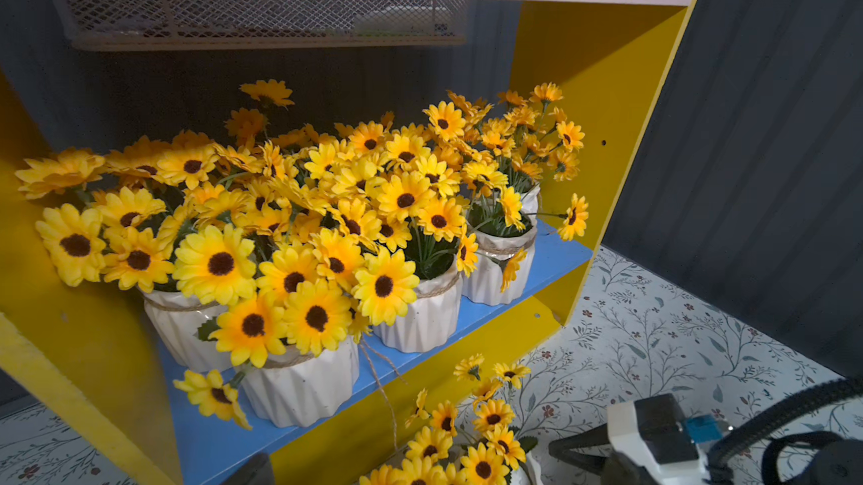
Operator: In a sideways sweep starting at the far left edge of the camera view, does the gripper line up with the sunflower at (215, 269) before or after its current spot?
1: after
2: before
Robot: 2
Operator: With sorted(objs, key=lambda o: -o.x), would the white ribbed pot at (298, 389) appear after or before a detection at the image's centre column?
1: after
2: before
Robot: 1
